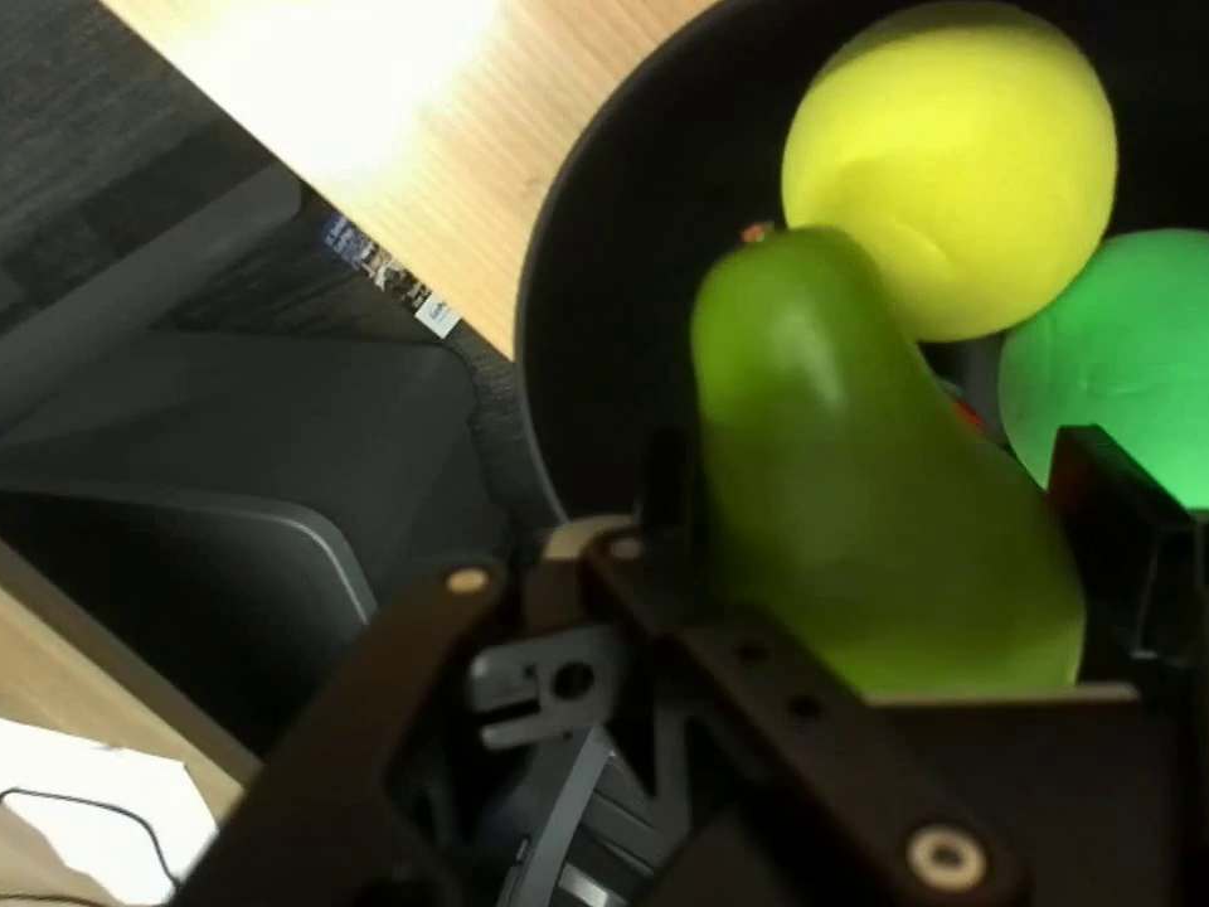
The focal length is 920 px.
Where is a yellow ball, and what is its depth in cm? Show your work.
Position in the image: (956, 165)
Edges: (838, 52), (1082, 267)
Apparent span = √((1082 - 838)² + (267 - 52)²) = 325 px
Real span ≈ 5.7 cm
Distance = focal length · real span / apparent span = 920 · 5.7 / 325 = 16.1 cm
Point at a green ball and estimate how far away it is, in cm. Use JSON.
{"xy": [1170, 367], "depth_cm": 17.0}
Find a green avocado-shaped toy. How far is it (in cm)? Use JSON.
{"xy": [859, 466], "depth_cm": 13.9}
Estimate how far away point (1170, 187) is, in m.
0.186
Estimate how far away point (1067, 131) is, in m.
0.147
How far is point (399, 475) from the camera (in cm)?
114.9
